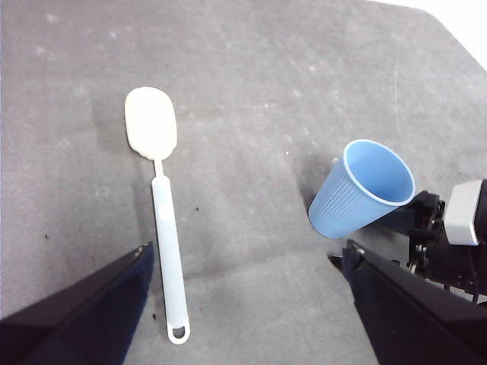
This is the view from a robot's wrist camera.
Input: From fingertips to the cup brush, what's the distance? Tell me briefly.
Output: About 23.2 cm straight-line.
